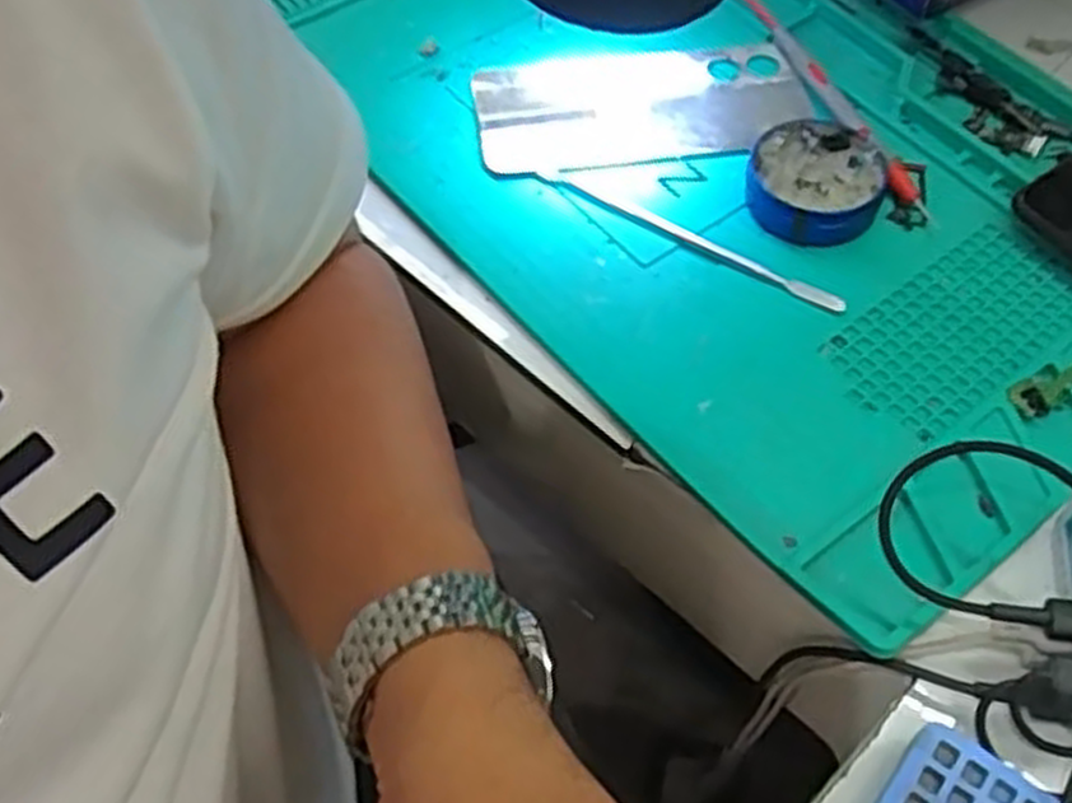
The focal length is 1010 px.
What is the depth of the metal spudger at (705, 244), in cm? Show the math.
Edges: (539, 172), (845, 311)
Actual size ≈ 15.2 cm
Size in pixels = √((845 − 539)² + (311 − 172)²) = 336 px
Depth = focal length × actual size ÷ size in pixels = 1010 × 15.2 ÷ 336 = 45.7 cm
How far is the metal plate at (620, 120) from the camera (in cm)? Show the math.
Edges: (477, 127), (808, 92)
Actual size ≈ 16.4 cm
Size in pixels = √((808 − 477)² + (127 − 92)²) = 333 px
Depth = focal length × actual size ÷ size in pixels = 1010 × 16.4 ÷ 333 = 49.7 cm
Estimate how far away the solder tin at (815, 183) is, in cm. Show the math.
Edges: (745, 183), (886, 183)
Actual size ≈ 6.4 cm
Size in pixels = 886 − 745 = 141 px
Depth = focal length × actual size ÷ size in pixels = 1010 × 6.4 ÷ 141 = 45.8 cm
